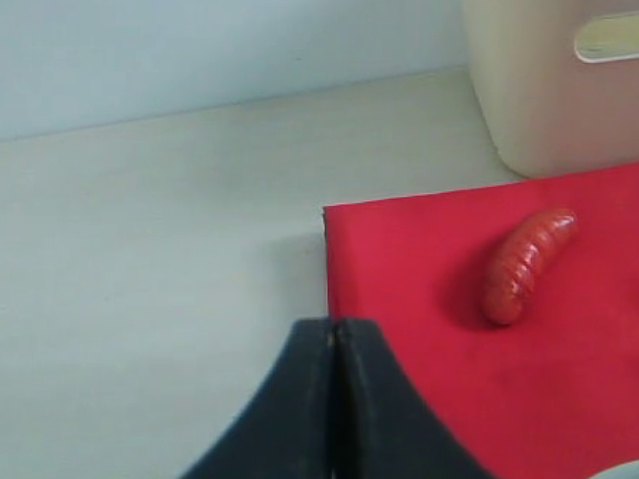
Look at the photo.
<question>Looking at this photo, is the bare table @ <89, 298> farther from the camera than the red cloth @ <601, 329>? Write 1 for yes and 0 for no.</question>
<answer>1</answer>
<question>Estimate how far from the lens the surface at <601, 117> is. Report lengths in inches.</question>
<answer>18.5 inches.</answer>
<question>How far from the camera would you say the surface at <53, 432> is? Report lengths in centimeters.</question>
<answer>40.8 centimeters.</answer>
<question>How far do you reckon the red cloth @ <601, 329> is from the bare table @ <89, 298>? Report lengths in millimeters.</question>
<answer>327 millimeters.</answer>
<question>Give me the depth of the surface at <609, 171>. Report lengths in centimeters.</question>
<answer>48.8 centimeters.</answer>
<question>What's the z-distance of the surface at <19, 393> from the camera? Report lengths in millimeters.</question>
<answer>437 millimeters.</answer>
